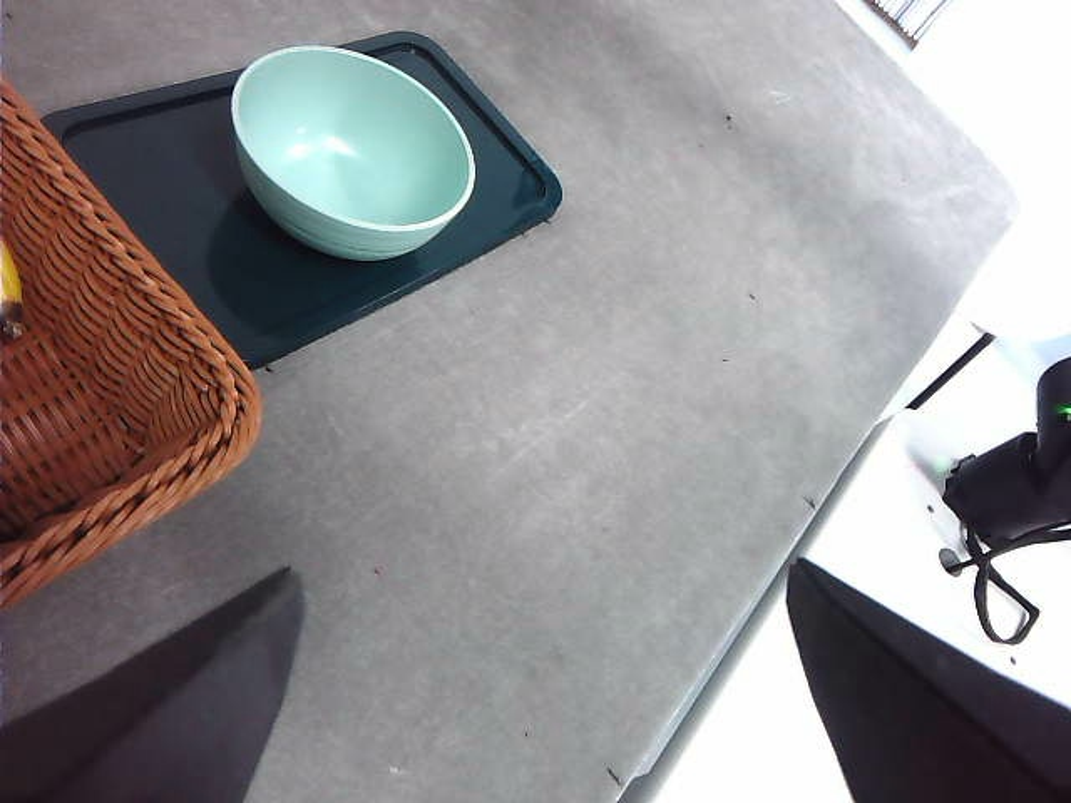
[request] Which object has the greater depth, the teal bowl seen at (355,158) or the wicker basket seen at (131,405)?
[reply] I'd go with the teal bowl.
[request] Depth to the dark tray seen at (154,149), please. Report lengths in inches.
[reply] The camera is 15 inches from the dark tray seen at (154,149).
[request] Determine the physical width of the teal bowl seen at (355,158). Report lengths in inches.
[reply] My estimate is 5 inches.
